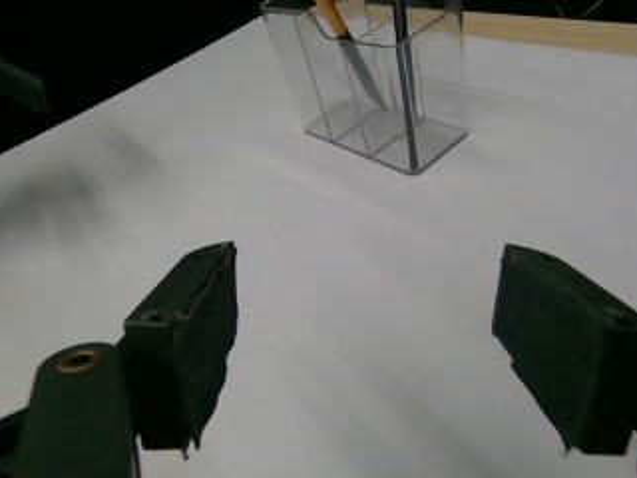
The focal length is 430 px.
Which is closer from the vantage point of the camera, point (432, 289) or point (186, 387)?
point (186, 387)

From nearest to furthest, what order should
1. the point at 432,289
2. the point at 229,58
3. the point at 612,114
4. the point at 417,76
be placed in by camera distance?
the point at 432,289 → the point at 417,76 → the point at 612,114 → the point at 229,58

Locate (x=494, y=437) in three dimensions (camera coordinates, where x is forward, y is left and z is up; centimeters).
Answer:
(15.9, -6.5, -7.4)

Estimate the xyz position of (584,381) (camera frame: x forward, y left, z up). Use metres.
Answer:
(0.069, -0.043, -0.023)

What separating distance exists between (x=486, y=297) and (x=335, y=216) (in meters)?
0.11

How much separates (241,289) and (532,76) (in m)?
0.27

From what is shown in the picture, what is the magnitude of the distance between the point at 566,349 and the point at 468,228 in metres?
0.17

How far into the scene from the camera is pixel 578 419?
0.07m

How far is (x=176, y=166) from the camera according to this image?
1.270 feet

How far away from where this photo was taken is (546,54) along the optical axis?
34.8cm

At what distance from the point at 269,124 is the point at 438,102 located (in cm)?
17.7

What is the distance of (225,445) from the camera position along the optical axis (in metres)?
0.19

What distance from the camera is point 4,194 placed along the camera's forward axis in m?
0.45

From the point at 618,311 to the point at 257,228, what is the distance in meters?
0.24

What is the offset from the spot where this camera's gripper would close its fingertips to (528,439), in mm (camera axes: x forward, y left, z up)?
(43, -66, -66)

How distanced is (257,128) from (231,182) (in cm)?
7.8

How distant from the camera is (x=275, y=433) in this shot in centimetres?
18.5

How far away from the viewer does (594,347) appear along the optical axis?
67 mm

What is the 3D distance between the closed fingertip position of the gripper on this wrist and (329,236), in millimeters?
152

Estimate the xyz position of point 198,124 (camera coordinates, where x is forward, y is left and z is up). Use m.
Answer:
(0.439, 0.122, 0.116)

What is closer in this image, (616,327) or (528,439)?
(616,327)

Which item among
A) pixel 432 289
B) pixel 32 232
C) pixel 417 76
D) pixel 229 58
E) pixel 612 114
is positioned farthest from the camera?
pixel 229 58

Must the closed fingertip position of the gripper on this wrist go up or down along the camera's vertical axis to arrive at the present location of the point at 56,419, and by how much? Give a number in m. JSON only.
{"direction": "down", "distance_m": 0.016}

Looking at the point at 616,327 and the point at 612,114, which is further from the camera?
the point at 612,114

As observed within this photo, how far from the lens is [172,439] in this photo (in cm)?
7.2

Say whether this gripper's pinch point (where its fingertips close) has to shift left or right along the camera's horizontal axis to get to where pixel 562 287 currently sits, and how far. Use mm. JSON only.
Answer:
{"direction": "right", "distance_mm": 34}

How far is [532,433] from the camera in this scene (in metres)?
0.16
